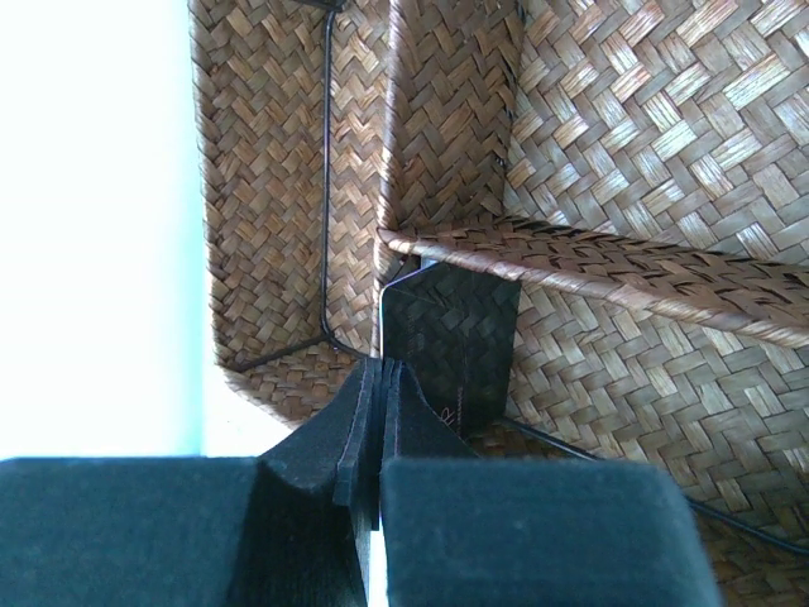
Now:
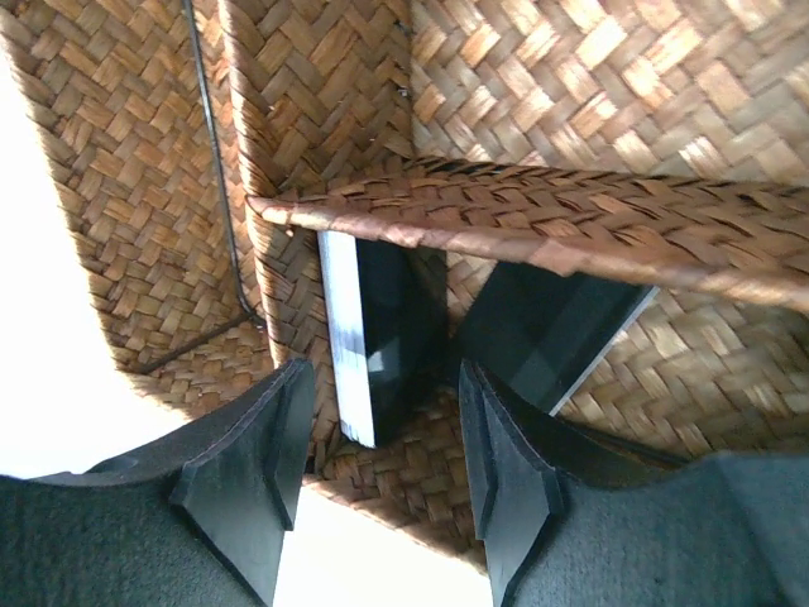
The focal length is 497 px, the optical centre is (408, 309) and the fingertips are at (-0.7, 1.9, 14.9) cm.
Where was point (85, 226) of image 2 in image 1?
[219, 240]
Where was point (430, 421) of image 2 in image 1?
[486, 447]
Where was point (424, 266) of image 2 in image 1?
[496, 309]
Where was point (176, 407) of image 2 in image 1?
[264, 403]
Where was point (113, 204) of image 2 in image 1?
[242, 225]
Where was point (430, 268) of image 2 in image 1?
[502, 312]
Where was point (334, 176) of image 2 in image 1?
[439, 222]
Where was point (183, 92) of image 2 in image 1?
[310, 142]
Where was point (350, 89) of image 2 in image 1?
[463, 155]
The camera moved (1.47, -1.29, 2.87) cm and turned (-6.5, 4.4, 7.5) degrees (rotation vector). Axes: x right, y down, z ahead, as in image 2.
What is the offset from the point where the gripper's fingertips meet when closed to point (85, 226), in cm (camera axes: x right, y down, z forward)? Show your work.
Match in image 1: (219, 240)
Lens distortion: small
Corrected for the turn = (219, 240) rotated by (6.5, -4.4, -7.5) degrees = (158, 208)
Parallax in x = 158 - 85 = 73 px
Pixels from centre = 158 - 408 = -250 px
Depth = (focal length * move right - pixels from centre * move ahead) / parallax = (497 * 1.47 - (-250) * 2.87) / 73 = (730.59 - (-717.5)) / 73 = 1448.09 / 73 = 19.8 cm
Right of the camera ~ -13.0 cm
Down from the camera ~ -3.4 cm
Offset = (right, down, depth) - fingertips = (-13.0, -3.4, 19.8) - (-0.7, 1.9, 14.9) = (-12.3, -5.3, 4.9) cm
Would the fingertips close on that exact spot? no
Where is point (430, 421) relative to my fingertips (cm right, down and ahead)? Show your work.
Match in image 1: (486, 447)
Lens distortion: small
Corrected for the turn = (486, 447) rotated by (6.5, -4.4, -7.5) degrees = (459, 379)
Parallax in y = 379 - 421 = -42 px
Pixels from centre = 379 - 309 = 70 px
Depth = (focal length * move down - pixels from centre * move ahead) / parallax = (497 * (-1.29) - 70 * 2.87) / (-42) = (-641.13 - 200.9) / (-42) = -842.03 / (-42) = 20.0 cm
Right of the camera = (x - centre x) * depth / focal length = (430 - 408) * 20.0 / 497 = 0.9 cm
Down from the camera = (y - centre y) * depth / focal length = (421 - 309) * 20.0 / 497 = 4.5 cm
Offset = (right, down, depth) - fingertips = (0.9, 4.5, 20.0) - (-0.7, 1.9, 14.9) = (1.6, 2.6, 5.1) cm
Would the fingertips close on that exact spot? no
